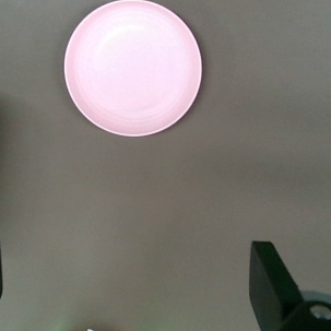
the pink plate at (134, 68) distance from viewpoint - 63.2 cm
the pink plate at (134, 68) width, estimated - 20.1 cm
